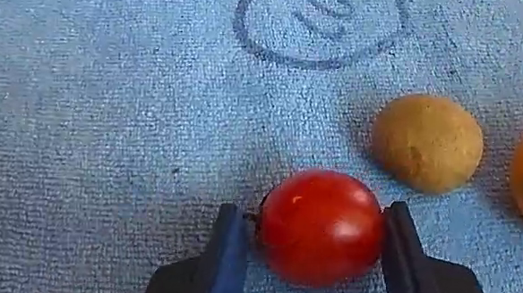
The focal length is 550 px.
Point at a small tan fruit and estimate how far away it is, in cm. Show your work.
Pixel: (425, 139)
Opposite edges: (377, 116), (477, 166)
Span in pixels = sqrt((477 - 377)**2 + (166 - 116)**2) = 112 px
Actual span ~ 2.8 cm
Distance = focal length * actual span / span in pixels = 550 * 2.8 / 112 = 13.8 cm
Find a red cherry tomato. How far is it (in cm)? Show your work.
Pixel: (321, 224)
Opposite edges: (258, 228), (382, 228)
Span in pixels = 382 - 258 = 124 px
Actual span ~ 2.6 cm
Distance = focal length * actual span / span in pixels = 550 * 2.6 / 124 = 11.5 cm
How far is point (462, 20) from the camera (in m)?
0.18
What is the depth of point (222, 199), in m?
0.13
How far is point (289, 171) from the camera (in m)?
0.14
